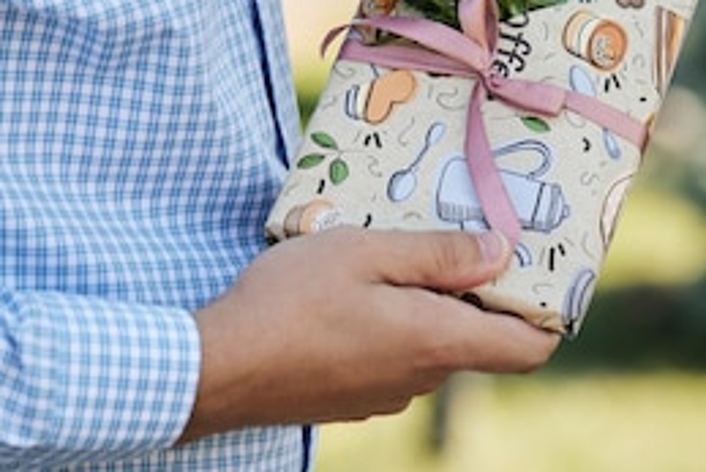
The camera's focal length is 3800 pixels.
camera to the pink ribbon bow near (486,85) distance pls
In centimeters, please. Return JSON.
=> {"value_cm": 196.3}
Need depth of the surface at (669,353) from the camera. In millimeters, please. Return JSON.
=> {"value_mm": 4901}
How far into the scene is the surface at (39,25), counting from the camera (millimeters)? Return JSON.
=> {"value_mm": 1877}
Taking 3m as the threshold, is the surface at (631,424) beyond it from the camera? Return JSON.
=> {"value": true}
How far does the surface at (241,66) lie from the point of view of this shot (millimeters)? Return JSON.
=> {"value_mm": 1985}
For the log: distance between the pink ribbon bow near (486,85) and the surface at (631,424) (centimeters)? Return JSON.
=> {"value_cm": 271.6}
